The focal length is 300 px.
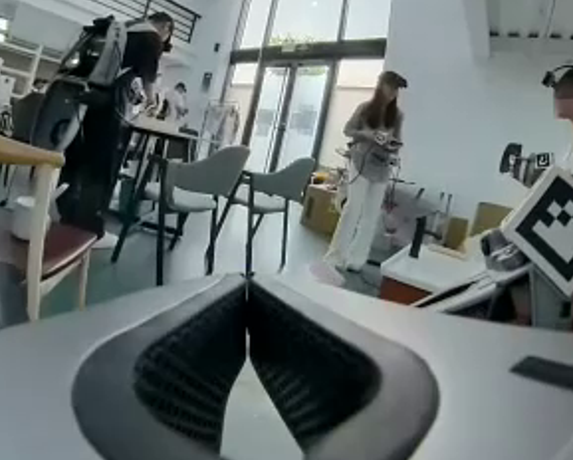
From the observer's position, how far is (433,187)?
139.07 inches

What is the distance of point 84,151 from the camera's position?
4.315ft

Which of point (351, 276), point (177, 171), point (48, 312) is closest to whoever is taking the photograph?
point (48, 312)

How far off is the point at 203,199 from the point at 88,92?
835 mm

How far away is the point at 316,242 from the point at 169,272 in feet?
5.795

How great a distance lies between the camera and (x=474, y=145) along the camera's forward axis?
3.216 m

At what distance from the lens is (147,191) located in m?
1.367

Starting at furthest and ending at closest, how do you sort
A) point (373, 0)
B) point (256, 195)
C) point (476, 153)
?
1. point (373, 0)
2. point (476, 153)
3. point (256, 195)

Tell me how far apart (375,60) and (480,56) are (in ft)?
5.373

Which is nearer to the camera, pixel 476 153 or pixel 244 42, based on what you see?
pixel 476 153

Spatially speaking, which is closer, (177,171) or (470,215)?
(177,171)

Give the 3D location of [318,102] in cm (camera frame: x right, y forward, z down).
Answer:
(58.5, 476.8, -212.0)

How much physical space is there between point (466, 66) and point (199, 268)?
3732 mm

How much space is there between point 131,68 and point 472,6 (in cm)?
288.7

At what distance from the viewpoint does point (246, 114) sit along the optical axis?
549.5cm

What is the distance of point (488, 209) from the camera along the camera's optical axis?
3.184 metres

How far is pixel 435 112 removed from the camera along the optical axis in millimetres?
3404

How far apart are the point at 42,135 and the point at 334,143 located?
4109mm

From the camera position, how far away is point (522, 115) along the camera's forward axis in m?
2.873

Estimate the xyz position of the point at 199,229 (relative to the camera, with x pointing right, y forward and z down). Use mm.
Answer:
(-716, 2478, 12)

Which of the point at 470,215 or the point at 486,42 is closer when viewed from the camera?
the point at 486,42

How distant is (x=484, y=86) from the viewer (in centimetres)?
303.0

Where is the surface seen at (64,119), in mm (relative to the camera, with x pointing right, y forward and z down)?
(-1083, 1154, -470)
